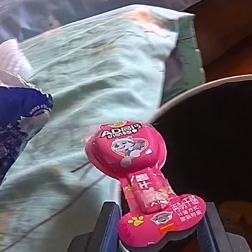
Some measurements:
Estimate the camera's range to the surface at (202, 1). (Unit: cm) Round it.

I'd say 82 centimetres.

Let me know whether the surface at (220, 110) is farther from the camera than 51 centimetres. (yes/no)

No

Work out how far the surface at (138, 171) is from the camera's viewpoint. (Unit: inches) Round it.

Approximately 6 inches.

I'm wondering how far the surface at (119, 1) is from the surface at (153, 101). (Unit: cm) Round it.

Best guess: 48 centimetres.

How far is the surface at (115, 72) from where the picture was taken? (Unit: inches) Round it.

I'd estimate 11 inches.

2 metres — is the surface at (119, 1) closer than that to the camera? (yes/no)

Yes

